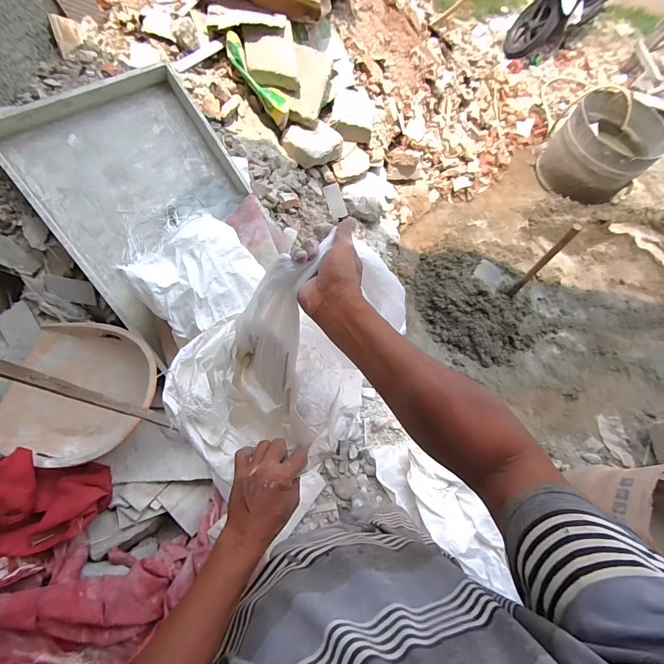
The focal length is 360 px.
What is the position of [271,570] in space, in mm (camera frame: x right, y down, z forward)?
(-75, 292, 436)

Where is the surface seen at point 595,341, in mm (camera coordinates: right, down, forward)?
(1407, 52, 1894)

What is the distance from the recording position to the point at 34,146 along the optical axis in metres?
1.113

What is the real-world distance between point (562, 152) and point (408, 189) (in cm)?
102.4

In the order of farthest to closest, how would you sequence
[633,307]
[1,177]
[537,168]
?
[537,168] → [633,307] → [1,177]

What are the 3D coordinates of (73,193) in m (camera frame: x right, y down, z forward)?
(-0.836, -0.447, 1.151)

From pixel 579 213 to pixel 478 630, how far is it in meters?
2.609

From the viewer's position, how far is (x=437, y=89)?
2133mm

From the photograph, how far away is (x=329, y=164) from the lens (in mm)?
1639

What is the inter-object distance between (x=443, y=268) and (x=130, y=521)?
5.653ft

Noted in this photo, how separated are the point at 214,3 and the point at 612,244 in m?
2.454

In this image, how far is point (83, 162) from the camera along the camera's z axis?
1.178 meters

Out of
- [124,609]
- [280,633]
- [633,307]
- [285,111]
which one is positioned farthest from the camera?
[633,307]

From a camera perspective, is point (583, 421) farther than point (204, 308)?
Yes

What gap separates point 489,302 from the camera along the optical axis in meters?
1.810

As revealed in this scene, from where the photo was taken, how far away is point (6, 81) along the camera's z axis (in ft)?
3.704

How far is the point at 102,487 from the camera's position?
1.025 metres

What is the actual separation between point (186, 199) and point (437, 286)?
49.60 inches

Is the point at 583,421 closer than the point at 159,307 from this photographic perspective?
No

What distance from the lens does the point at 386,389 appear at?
39.2 cm

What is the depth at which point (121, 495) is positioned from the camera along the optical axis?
1.057 m

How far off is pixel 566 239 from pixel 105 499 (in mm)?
1837

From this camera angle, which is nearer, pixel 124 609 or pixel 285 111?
pixel 124 609
